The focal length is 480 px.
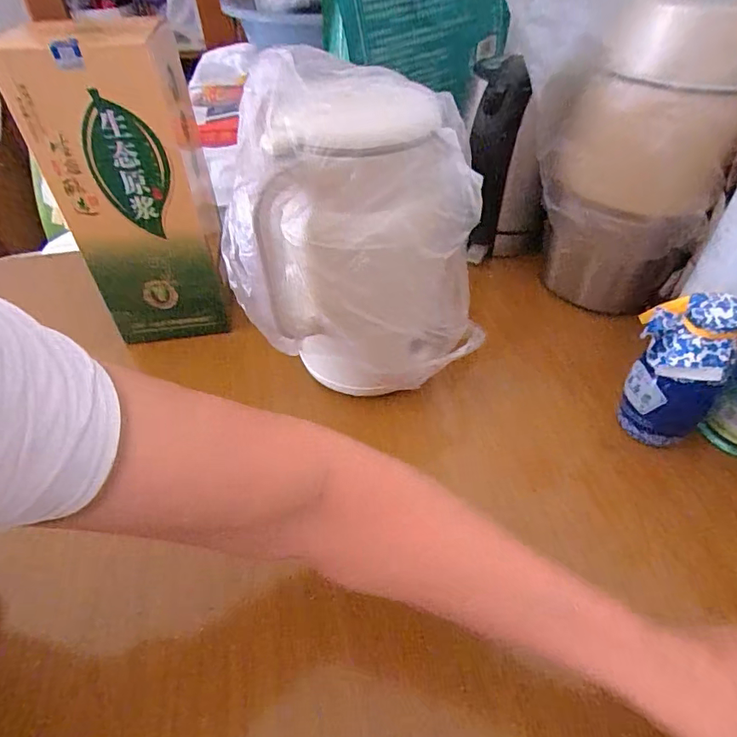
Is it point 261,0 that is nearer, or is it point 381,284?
point 381,284

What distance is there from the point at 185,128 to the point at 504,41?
1.496 ft

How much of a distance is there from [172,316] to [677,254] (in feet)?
1.773

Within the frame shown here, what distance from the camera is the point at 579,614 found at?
22.8 centimetres

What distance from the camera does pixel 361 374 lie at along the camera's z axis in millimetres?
445

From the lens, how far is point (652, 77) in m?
0.419

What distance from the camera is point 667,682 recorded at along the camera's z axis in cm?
21.1

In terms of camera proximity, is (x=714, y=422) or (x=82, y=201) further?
(x=82, y=201)

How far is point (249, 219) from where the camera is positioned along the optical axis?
0.337 metres

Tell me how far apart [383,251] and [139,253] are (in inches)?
10.93

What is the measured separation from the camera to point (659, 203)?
471 millimetres

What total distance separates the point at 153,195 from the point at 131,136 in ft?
0.163

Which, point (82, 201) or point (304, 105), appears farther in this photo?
point (82, 201)

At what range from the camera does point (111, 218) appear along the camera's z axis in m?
0.470

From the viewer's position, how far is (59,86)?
400 millimetres

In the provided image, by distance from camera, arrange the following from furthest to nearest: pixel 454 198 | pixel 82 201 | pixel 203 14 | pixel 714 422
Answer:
pixel 203 14
pixel 82 201
pixel 714 422
pixel 454 198

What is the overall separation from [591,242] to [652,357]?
0.189 metres

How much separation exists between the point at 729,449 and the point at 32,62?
0.654 metres

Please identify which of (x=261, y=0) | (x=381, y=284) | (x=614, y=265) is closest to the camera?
(x=381, y=284)

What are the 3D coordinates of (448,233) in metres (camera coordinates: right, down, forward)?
(0.057, -0.094, 0.347)

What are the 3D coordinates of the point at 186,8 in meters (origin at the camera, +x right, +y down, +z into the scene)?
(-0.511, -1.009, 1.434)

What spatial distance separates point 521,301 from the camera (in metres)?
0.582

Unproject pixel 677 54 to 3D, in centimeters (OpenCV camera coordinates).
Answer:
(24.9, -25.2, 40.4)
